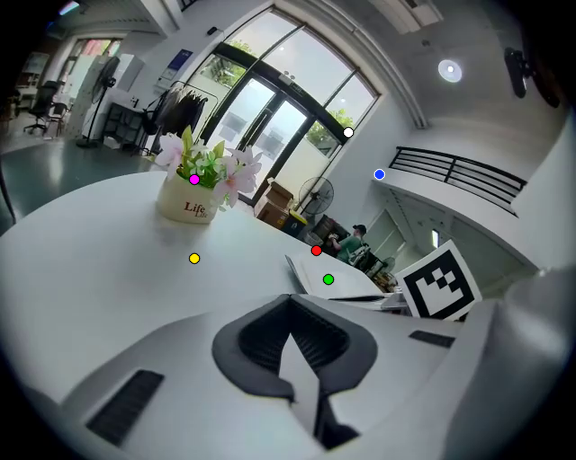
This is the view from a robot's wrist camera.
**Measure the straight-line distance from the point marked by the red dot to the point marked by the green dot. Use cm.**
around 20.4 cm

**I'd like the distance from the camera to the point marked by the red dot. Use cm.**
around 61.9 cm

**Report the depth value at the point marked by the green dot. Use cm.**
around 42.7 cm

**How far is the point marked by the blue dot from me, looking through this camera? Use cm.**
around 298.5 cm

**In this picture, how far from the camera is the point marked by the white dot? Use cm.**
around 264.6 cm

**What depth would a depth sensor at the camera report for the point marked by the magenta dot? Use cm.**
around 20.6 cm

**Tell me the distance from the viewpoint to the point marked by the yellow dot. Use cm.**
around 17.8 cm

